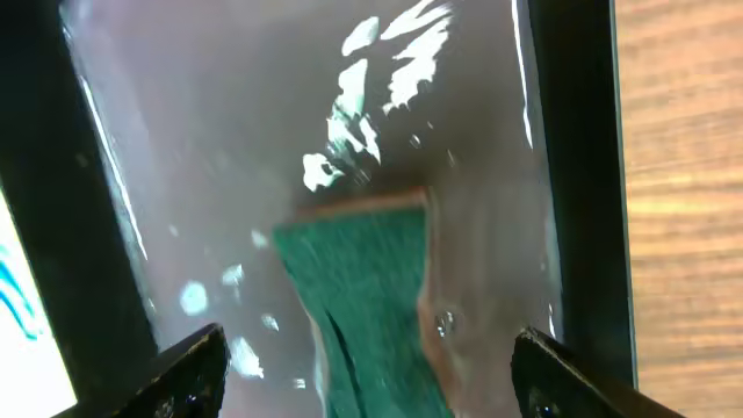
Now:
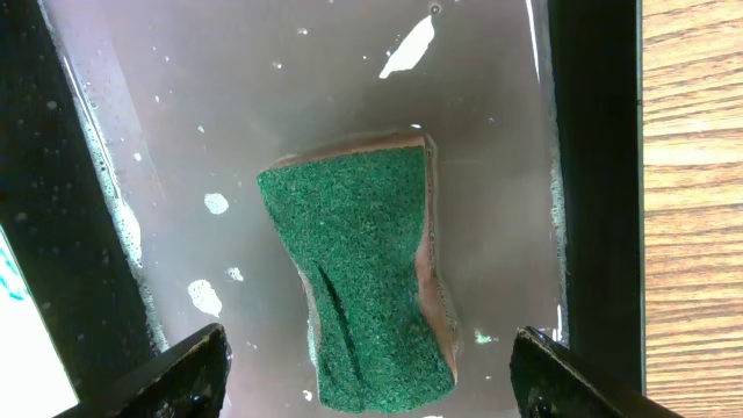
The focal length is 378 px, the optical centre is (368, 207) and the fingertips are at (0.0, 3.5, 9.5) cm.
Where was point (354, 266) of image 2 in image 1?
[361, 315]
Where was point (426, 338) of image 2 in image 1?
[429, 384]
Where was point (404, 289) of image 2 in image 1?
[407, 336]
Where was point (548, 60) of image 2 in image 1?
[538, 116]
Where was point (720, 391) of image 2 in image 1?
out of view
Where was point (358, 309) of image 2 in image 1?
[364, 355]
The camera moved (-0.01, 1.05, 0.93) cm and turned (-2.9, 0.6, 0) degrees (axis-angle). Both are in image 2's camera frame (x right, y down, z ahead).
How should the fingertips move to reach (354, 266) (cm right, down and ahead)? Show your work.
Match in image 1: (361, 315)
Lens distortion: small
Corrected for the turn = (361, 315) rotated by (2.9, -0.6, 0) degrees = (357, 295)
Parallax in y = 295 - 266 = 29 px
Pixels from centre = 295 - 207 = 88 px
Depth = (focal length * move down - pixels from centre * move ahead) / parallax = (378 * 1.05 - 88 * 0.93) / 29 = (396.9 - 81.84) / 29 = 315.06 / 29 = 10.9 cm
Right of the camera = (x - centre x) * depth / focal length = (354 - 368) * 10.9 / 378 = -0.4 cm
Down from the camera = (y - centre y) * depth / focal length = (266 - 207) * 10.9 / 378 = 1.7 cm
Offset = (right, down, depth) - fingertips = (-0.4, 1.7, 10.9) - (0.0, 3.5, 9.5) = (-0.4, -1.8, 1.4) cm
Between the fingers? no
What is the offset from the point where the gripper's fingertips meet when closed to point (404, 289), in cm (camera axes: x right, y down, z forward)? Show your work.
Match in image 1: (407, 336)
Lens distortion: small
Corrected for the turn = (407, 336) rotated by (2.9, -0.6, 0) degrees = (402, 315)
Parallax in y = 315 - 289 = 26 px
Pixels from centre = 315 - 207 = 108 px
Depth = (focal length * move down - pixels from centre * move ahead) / parallax = (378 * 1.05 - 108 * 0.93) / 26 = (396.9 - 100.44) / 26 = 296.46 / 26 = 11.4 cm
Right of the camera = (x - centre x) * depth / focal length = (404 - 368) * 11.4 / 378 = 1.1 cm
Down from the camera = (y - centre y) * depth / focal length = (289 - 207) * 11.4 / 378 = 2.5 cm
Offset = (right, down, depth) - fingertips = (1.1, 2.5, 11.4) - (0.0, 3.5, 9.5) = (1.1, -1.0, 1.9) cm
Between the fingers? no
